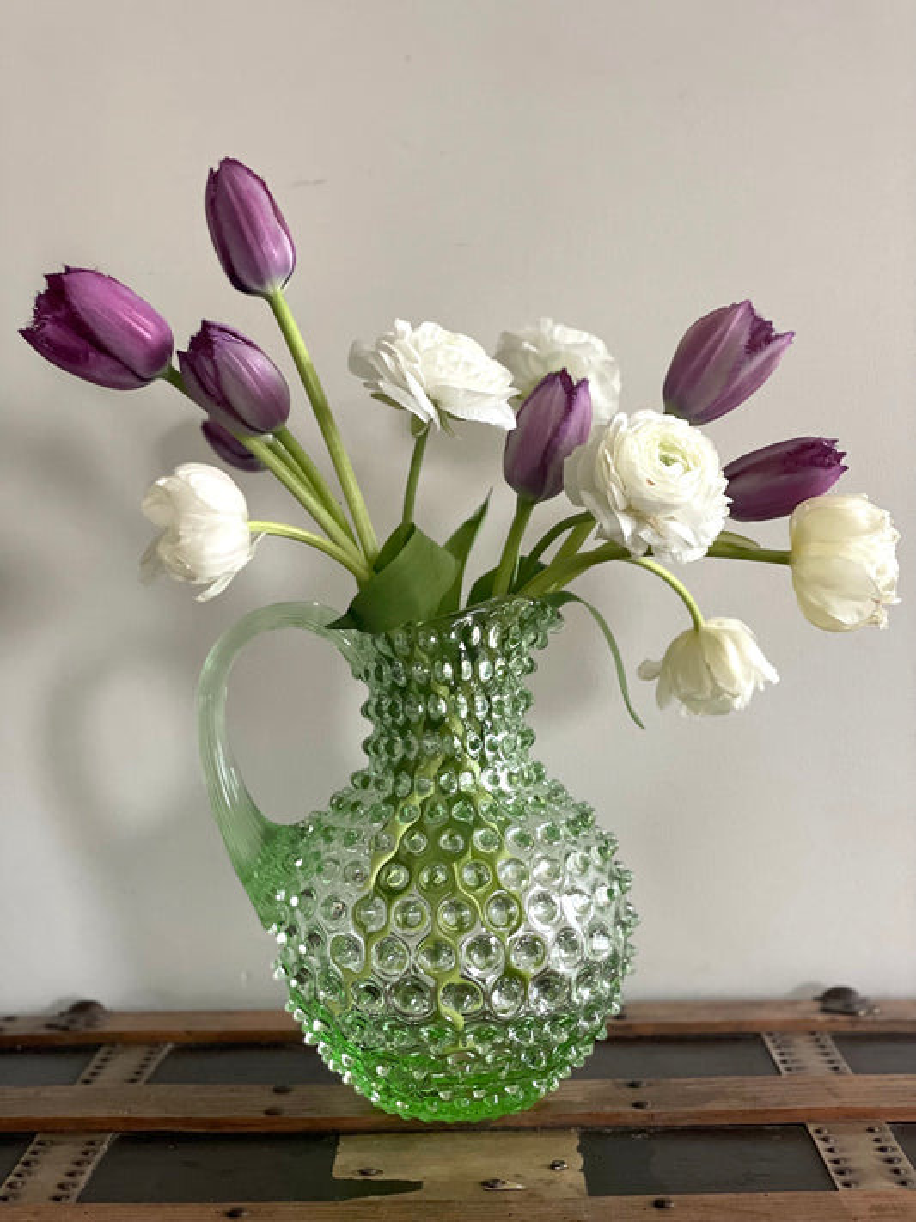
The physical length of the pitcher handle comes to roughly 5 in.
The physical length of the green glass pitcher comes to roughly 9 in.
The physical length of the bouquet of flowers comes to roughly 16 in.
